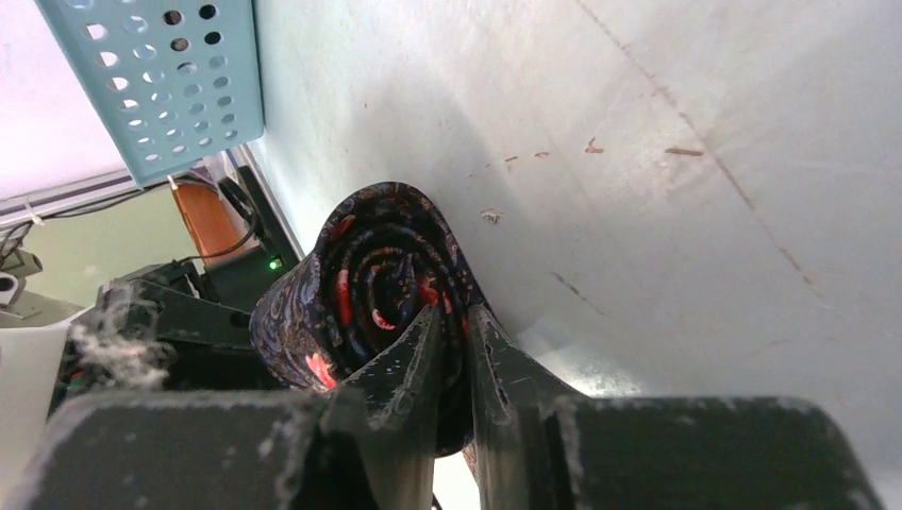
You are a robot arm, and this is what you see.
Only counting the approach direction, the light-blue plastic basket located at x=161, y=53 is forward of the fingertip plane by 13 cm.
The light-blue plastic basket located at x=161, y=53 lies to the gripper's left.
